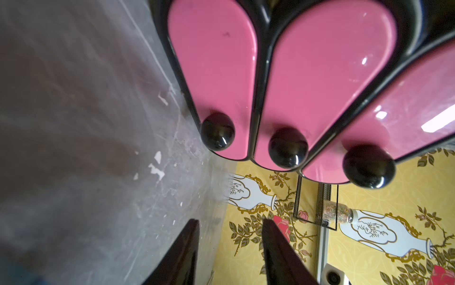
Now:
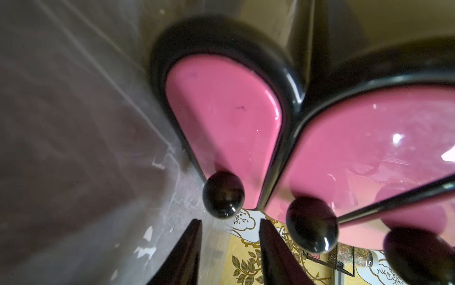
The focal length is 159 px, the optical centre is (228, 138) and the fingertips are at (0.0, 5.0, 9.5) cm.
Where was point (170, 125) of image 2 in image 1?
[170, 66]
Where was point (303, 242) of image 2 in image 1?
[282, 160]
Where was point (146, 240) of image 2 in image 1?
[156, 162]
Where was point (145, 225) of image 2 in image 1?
[155, 148]
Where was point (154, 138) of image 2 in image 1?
[159, 74]
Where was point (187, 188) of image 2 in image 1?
[186, 133]
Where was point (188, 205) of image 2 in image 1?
[188, 150]
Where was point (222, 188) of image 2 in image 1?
[216, 124]
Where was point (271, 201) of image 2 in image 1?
[258, 144]
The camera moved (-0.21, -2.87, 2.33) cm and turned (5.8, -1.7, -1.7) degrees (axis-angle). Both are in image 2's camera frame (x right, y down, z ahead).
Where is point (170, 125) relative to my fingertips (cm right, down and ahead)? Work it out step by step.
Match in image 1: (170, 66)
Lens distortion: small, but non-square pixels can throw off triangulation
Estimated depth ≈ 8.9 cm
Right of the camera = (x - centre x) * depth / focal length = (170 - 228) * 8.9 / 159 = -3.2 cm
Down from the camera = (y - centre y) * depth / focal length = (125 - 138) * 8.9 / 159 = -0.7 cm
From the fingertips = (right, down, depth) - fingertips = (-3.2, -0.7, 8.9) - (0.0, 5.0, 9.5) = (-3.2, -5.7, -0.6) cm
Would the fingertips close on that exact spot? no
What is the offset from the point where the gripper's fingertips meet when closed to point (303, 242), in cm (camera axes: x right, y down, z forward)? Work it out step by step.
Match in image 1: (282, 160)
Lens distortion: small
Without the rotation = (282, 160) rotated by (-5.8, 1.7, 1.7) degrees = (288, 179)
Shift in y = 179 - 242 = -63 px
Pixels from centre = 179 - 138 = 41 px
Depth = (focal length * move down - pixels from centre * move ahead) / shift = (159 * (-2.87) - 41 * 2.33) / (-63) = (-456.33 - 95.53) / (-63) = -551.86 / (-63) = 8.8 cm
Right of the camera ≈ 4.1 cm
Down from the camera ≈ 5.4 cm
From the fingertips = (right, down, depth) - fingertips = (4.1, 5.4, 8.8) - (0.0, 5.0, 9.5) = (4.1, 0.4, -0.7) cm
Would the fingertips close on that exact spot? maybe
